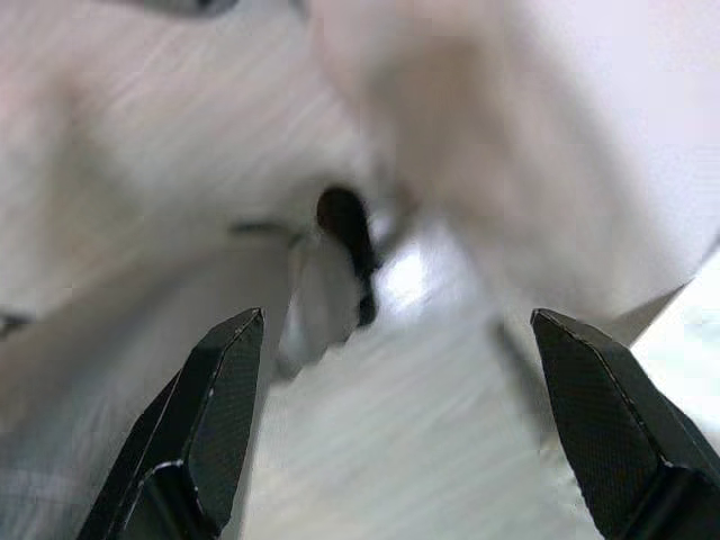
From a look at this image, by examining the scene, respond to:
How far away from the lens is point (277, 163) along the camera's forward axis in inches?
23.53

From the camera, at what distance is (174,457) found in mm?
67

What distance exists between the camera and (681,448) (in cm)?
6.8

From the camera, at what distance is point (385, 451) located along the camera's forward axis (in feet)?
2.112

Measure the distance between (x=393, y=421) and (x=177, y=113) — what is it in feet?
1.679

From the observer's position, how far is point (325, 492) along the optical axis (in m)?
0.658

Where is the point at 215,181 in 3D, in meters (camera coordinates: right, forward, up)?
(-0.195, 0.607, 0.108)

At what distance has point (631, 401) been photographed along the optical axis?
0.247 feet

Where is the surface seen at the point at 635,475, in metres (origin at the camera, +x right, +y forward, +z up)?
(0.044, 0.072, -0.034)

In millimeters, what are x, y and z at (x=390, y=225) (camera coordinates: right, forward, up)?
(40, 601, 49)

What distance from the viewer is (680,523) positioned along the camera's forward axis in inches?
2.71

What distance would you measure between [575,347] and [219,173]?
22.77 inches

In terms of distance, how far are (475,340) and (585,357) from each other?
1.776 ft

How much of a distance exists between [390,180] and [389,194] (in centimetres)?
1.7

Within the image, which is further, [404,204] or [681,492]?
[404,204]

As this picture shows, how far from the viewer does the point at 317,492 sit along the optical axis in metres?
0.658

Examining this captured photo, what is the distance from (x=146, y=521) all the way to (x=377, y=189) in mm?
550

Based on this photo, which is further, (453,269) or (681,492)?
(453,269)

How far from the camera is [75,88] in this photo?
0.602 meters

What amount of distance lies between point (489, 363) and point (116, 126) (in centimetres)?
59.7

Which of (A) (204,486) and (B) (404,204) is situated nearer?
(A) (204,486)
